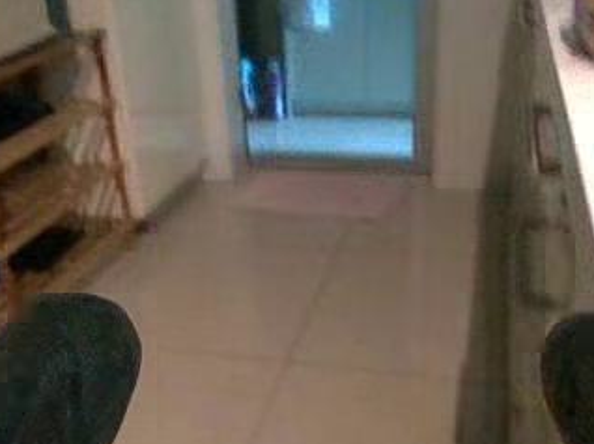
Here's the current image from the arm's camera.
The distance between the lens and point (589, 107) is 49.6 cm.
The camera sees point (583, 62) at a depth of 59.1 cm.
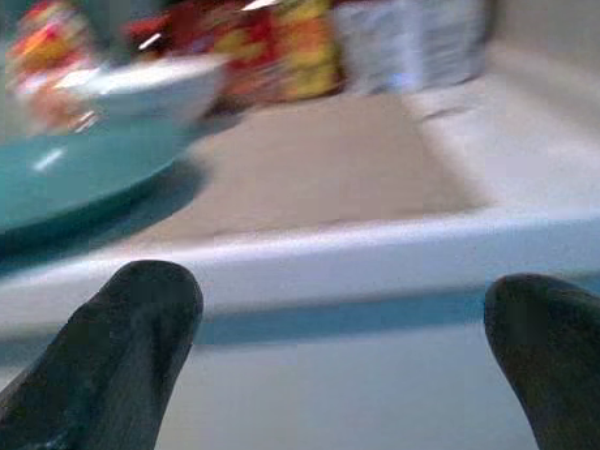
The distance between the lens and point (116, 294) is 8.1 cm.
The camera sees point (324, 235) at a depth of 28.3 cm.
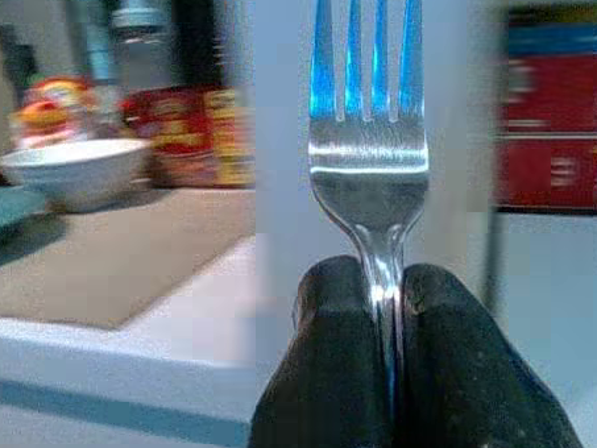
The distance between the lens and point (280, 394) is 6.4 cm.
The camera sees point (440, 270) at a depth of 9.0 cm.
